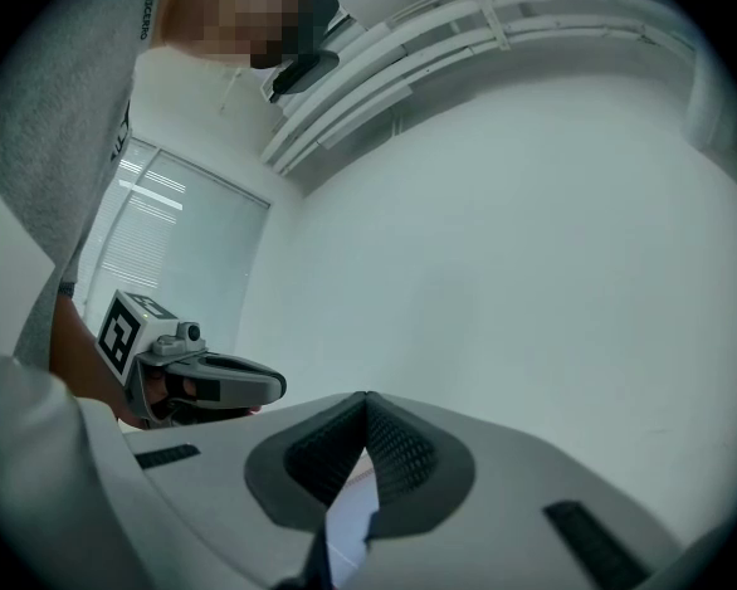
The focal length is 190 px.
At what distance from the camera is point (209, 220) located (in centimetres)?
103.4

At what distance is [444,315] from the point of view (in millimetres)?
580

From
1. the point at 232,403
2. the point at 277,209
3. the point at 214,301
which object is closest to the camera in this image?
the point at 232,403

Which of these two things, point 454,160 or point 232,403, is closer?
point 232,403

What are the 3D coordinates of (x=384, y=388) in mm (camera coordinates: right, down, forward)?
(56, 323, 617)

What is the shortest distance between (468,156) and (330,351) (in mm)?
1038

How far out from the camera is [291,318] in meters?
1.133

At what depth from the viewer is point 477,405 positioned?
0.442 m

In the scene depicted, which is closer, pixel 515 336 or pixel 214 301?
pixel 515 336

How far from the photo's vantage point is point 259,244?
1.298 metres

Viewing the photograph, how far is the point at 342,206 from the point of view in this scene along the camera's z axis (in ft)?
3.687

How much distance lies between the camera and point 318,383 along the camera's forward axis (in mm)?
806

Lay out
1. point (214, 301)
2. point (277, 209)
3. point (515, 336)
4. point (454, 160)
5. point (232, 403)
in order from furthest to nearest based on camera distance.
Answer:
point (277, 209)
point (214, 301)
point (454, 160)
point (515, 336)
point (232, 403)

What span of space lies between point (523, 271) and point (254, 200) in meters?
1.704

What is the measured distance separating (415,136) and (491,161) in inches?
21.52

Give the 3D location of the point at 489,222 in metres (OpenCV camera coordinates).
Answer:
(0.402, -0.244, 0.553)

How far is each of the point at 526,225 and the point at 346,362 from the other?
807 mm

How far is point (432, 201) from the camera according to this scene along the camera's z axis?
71.9cm

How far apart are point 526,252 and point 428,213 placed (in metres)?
0.393

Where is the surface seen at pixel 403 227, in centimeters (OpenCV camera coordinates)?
(14.7, -28.9, 78.1)

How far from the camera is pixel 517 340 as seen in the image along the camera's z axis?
0.435 m

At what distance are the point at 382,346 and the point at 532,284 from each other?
20.42 inches

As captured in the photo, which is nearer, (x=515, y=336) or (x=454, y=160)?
(x=515, y=336)
